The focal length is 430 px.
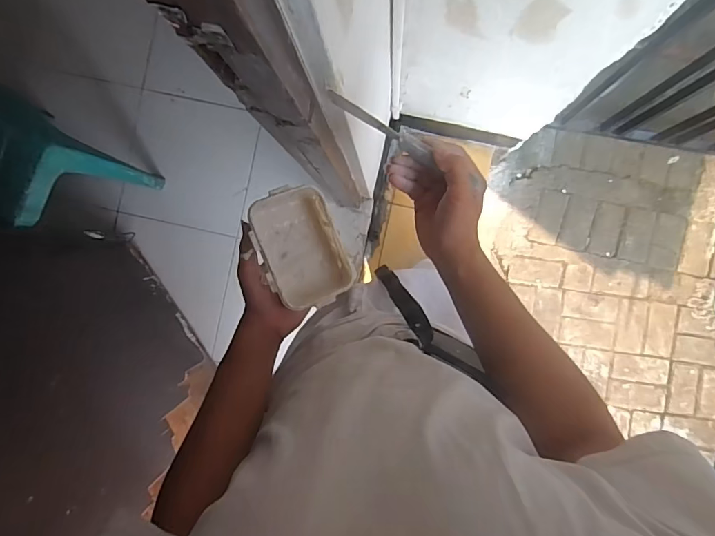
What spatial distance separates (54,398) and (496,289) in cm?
81.3

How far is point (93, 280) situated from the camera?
1.131 m

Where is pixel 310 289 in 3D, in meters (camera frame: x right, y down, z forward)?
(-0.060, 0.027, 0.564)

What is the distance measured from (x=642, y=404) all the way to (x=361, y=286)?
1.507 meters

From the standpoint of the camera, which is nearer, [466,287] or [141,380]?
[466,287]

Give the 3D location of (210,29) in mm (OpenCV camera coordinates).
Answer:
(-100, -161, 294)

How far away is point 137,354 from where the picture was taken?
43.15 inches

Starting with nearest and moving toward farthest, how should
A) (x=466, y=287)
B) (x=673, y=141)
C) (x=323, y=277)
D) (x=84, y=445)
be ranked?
1. (x=466, y=287)
2. (x=323, y=277)
3. (x=84, y=445)
4. (x=673, y=141)

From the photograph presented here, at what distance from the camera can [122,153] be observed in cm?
143.2

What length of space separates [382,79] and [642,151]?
1.216m

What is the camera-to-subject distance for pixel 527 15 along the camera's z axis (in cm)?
72.3

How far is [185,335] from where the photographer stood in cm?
131.1

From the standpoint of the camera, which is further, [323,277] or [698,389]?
[698,389]

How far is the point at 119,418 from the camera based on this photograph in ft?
2.905

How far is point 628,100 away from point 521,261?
0.642m

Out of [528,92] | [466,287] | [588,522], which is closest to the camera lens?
[588,522]

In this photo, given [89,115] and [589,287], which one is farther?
[589,287]

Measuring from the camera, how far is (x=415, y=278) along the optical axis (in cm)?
68.7

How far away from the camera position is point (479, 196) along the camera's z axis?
474 mm

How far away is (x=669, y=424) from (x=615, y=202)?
851 mm

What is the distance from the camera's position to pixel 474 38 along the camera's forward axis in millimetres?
829

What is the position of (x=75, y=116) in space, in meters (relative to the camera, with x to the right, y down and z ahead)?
(-0.900, -0.484, 1.388)

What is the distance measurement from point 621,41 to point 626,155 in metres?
1.097
